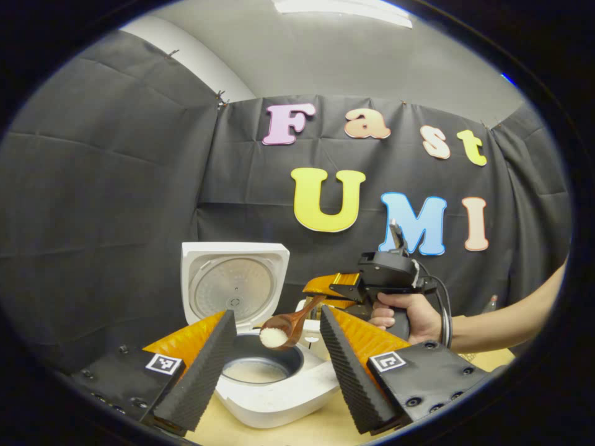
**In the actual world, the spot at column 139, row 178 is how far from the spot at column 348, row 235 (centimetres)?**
99.1 cm

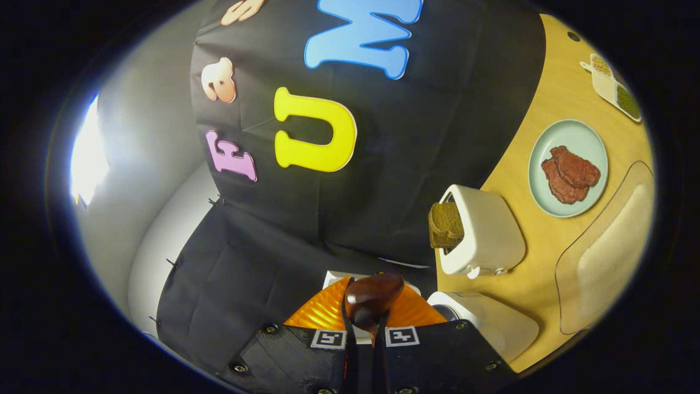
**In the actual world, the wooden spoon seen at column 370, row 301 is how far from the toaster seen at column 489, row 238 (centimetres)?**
32.7 cm

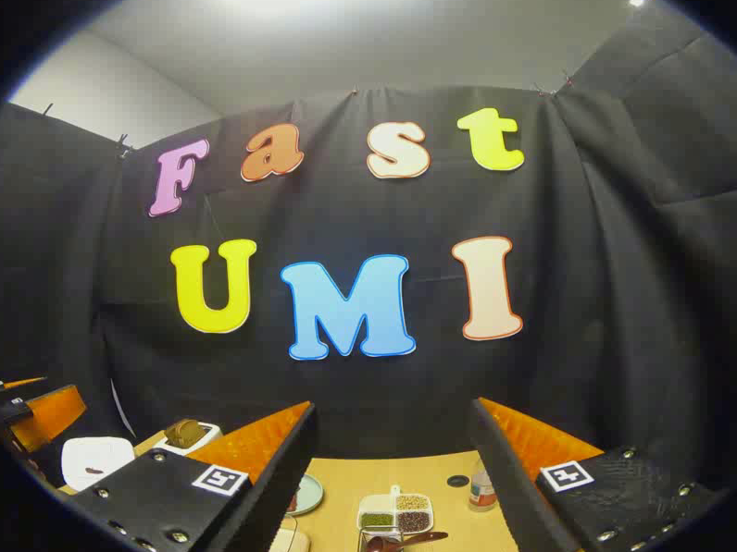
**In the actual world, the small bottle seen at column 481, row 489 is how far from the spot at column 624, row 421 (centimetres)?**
41.3 cm

